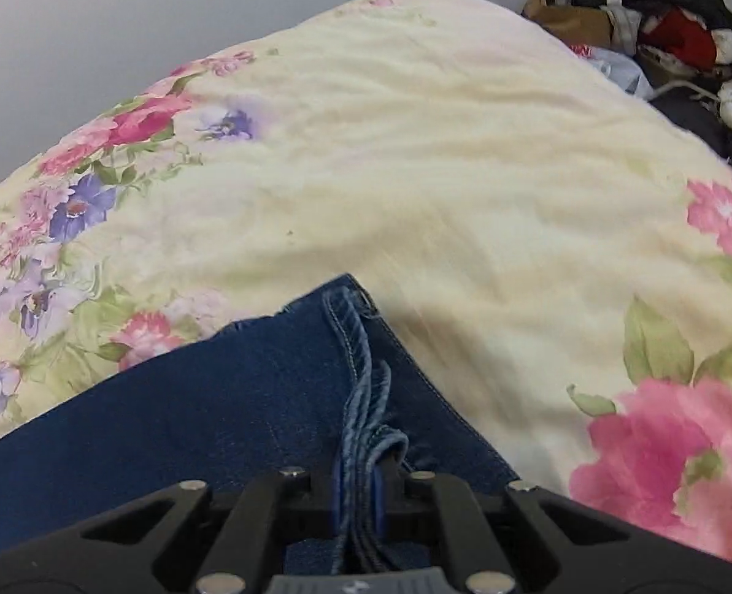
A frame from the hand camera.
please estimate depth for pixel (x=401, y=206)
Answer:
28.2 centimetres
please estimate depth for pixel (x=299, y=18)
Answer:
142.2 centimetres
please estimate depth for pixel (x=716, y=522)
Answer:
14.0 centimetres
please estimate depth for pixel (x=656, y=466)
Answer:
16.2 centimetres
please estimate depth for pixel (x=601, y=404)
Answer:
18.6 centimetres
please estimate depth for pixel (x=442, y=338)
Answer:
22.6 centimetres
